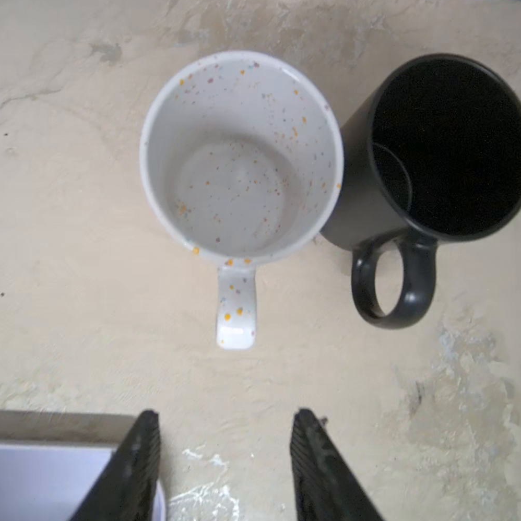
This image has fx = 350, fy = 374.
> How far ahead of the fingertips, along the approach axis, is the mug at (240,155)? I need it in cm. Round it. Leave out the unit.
18
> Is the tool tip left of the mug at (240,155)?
Yep.
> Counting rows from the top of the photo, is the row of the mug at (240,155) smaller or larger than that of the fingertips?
Smaller.
